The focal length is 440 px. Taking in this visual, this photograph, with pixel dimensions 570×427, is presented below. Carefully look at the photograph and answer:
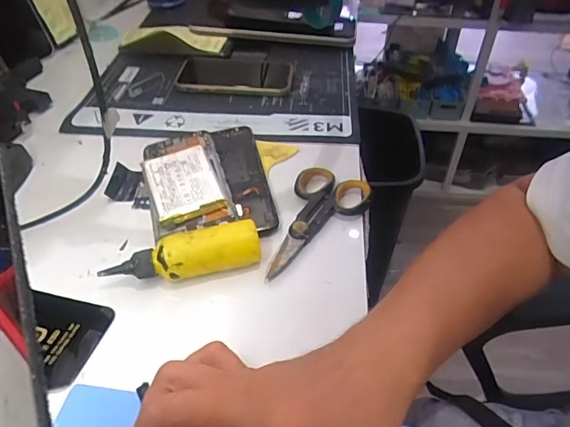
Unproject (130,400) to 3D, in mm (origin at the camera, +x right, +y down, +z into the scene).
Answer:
(-98, 120, 290)

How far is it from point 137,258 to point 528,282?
0.308m

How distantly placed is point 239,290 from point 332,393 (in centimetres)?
15.4

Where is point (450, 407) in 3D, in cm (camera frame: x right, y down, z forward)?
(17.9, 21.0, 46.4)

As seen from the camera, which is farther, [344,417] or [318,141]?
[318,141]

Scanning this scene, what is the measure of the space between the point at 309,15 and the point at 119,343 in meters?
0.265

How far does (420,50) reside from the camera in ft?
5.457

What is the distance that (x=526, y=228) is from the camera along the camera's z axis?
1.112 ft

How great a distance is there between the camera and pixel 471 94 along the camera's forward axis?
131.3 centimetres

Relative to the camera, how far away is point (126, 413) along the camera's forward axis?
0.285m

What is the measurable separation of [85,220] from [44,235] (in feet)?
0.113

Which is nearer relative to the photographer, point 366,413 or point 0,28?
point 366,413

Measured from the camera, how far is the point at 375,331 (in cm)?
26.9

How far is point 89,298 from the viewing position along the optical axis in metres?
0.355

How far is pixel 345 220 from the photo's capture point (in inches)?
15.96

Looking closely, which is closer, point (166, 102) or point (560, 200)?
point (560, 200)

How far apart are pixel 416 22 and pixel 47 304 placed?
1.310 metres

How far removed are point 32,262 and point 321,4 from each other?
0.994ft

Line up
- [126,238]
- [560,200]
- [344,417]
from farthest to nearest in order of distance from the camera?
[126,238] > [560,200] > [344,417]

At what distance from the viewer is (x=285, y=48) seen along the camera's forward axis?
66.1 cm

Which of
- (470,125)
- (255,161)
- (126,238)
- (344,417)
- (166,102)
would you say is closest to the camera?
(344,417)

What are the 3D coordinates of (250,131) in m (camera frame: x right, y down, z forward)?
(-0.039, -0.094, 0.505)

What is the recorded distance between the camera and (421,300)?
0.935ft
